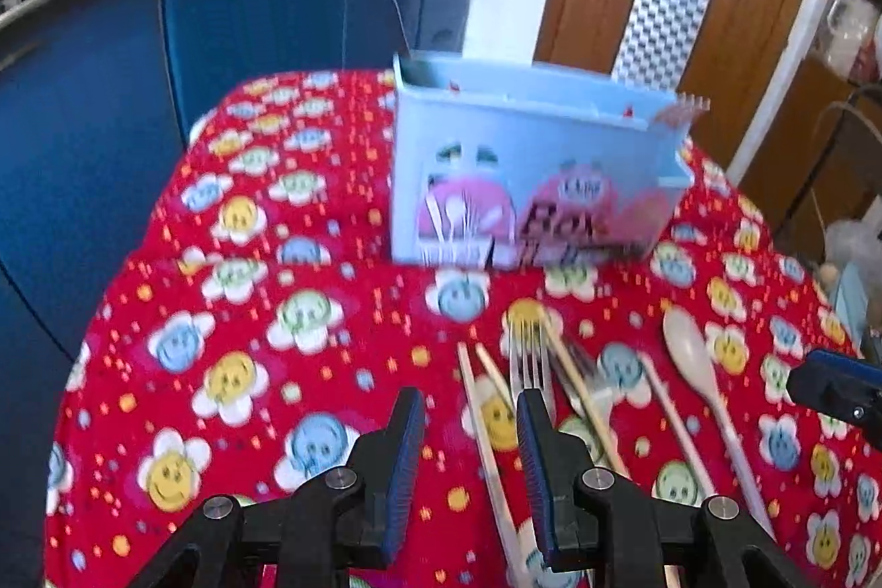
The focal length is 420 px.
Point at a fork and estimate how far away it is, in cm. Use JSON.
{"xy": [530, 367], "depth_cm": 20.9}
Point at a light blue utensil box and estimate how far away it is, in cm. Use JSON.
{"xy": [537, 164], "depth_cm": 20.2}
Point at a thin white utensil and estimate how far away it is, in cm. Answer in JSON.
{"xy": [686, 346], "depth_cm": 22.3}
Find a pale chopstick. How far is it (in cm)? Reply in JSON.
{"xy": [559, 349], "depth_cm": 20.6}
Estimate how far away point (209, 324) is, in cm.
19.2
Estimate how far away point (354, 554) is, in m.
0.063
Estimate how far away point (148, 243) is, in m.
0.231
